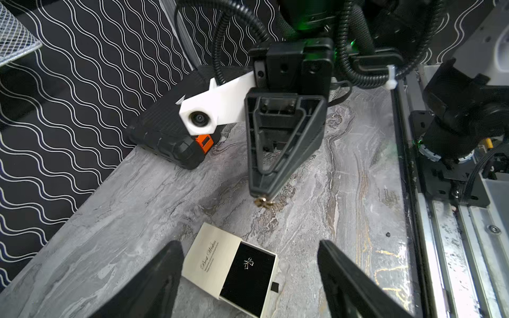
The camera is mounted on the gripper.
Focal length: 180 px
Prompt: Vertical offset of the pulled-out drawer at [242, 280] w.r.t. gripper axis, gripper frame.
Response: down: 18.6 cm

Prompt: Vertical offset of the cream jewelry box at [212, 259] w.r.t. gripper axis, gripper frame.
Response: down: 17.9 cm

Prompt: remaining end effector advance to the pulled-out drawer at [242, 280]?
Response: 8.8 cm

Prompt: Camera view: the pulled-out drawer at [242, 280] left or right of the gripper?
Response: left

